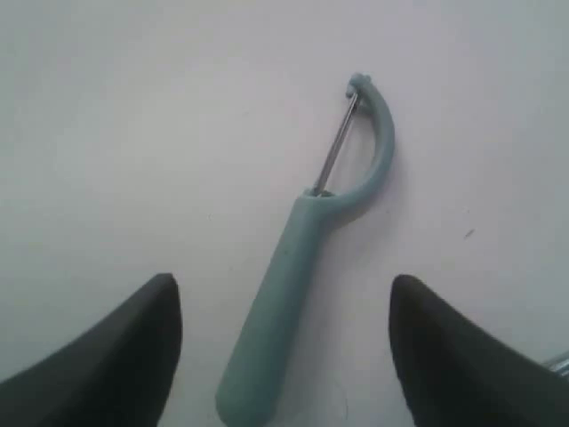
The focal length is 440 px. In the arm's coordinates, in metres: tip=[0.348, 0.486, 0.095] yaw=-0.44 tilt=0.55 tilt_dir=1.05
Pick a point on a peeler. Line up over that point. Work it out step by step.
Peeler: pixel (265, 364)
Going straight down, the gripper lands at: (271, 299)
Gap right in the image ≈ -0.002 m
Gap up in the image ≈ -0.026 m
Image right, in the arm's axes = (cos(yaw), sin(yaw)) = (cos(-0.44), sin(-0.44)) = (0.905, -0.426)
Image up, in the arm's axes = (-sin(yaw), cos(yaw)) = (0.426, 0.905)
Move = gap right · image right + gap up · image up = -0.002 · (0.905, -0.426) + (-0.026) · (0.426, 0.905) = (-0.013, -0.023) m
New position = tip + move = (0.348, 0.486) + (-0.013, -0.023) = (0.335, 0.463) m
Distance to move = √((-0.013)² + (-0.023)²) = 0.026 m
Lined up already (within 0.02 m)? 0.026 ≥ 0.02, so no
